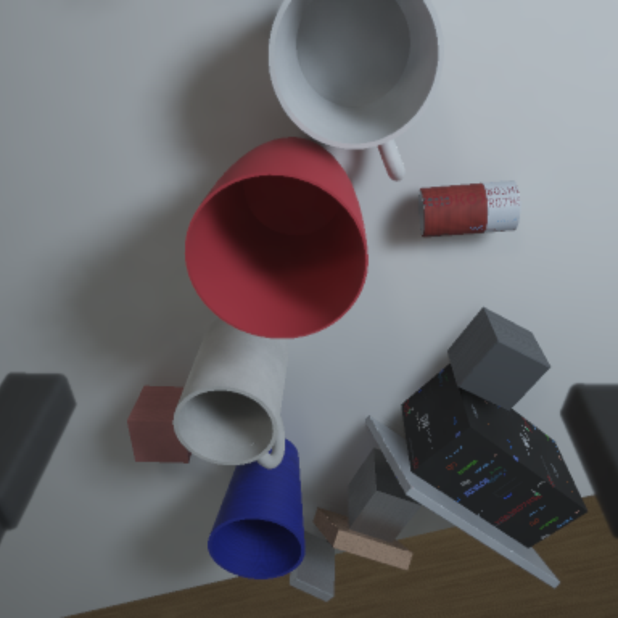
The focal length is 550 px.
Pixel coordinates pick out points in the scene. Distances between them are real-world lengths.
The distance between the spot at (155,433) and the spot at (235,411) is 6.9 cm.
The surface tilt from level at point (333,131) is 87 degrees.
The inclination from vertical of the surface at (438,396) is 0 degrees.
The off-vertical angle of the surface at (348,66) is 90 degrees.
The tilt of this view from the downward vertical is 31 degrees.
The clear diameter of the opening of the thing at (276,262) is 8.9 cm.
